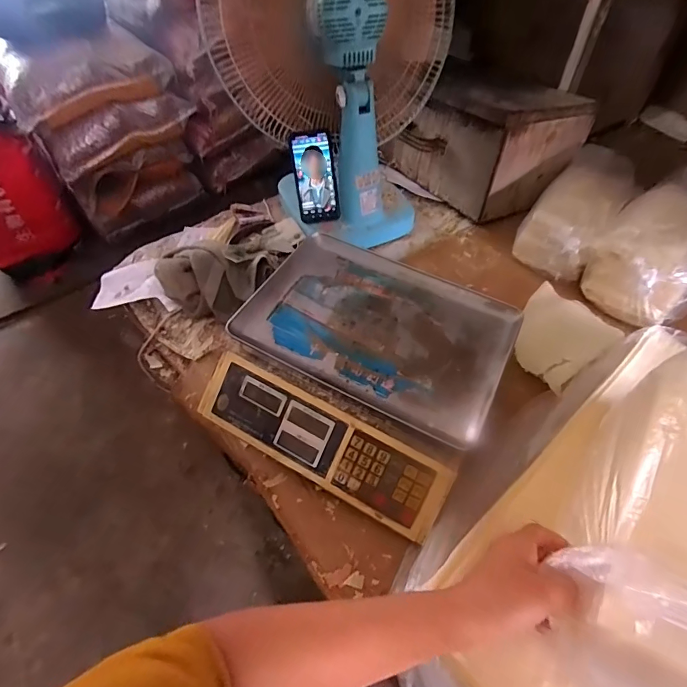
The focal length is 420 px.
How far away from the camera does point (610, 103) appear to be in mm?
1115

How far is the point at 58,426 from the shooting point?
1089 mm

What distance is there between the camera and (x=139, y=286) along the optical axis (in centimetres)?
79.0

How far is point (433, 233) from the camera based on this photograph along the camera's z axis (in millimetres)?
851

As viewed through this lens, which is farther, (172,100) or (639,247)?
(172,100)

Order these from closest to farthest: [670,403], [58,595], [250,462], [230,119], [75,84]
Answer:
[670,403] < [250,462] < [58,595] < [75,84] < [230,119]

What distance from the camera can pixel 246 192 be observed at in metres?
1.815

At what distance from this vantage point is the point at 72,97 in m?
1.180

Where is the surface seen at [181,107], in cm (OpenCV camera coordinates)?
(-52.8, -76.7, 138.1)

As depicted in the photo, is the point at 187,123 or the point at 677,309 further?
the point at 187,123

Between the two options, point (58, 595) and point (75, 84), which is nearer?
point (58, 595)

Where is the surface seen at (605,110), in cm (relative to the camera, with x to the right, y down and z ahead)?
(70.6, -62.8, 112.9)

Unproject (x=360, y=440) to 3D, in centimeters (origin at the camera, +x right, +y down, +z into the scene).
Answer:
(2.0, 11.6, 50.3)

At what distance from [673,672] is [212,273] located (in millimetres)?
699

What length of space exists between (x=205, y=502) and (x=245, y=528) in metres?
0.119

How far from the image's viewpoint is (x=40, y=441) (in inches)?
42.32

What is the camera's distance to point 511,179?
0.816m

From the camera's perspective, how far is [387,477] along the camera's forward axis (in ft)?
1.617

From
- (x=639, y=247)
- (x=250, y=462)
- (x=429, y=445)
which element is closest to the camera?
(x=429, y=445)

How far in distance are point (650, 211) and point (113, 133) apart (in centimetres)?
143.8

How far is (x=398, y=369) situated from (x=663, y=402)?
267mm

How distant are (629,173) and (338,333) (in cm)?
71.1

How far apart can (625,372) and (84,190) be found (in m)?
1.518
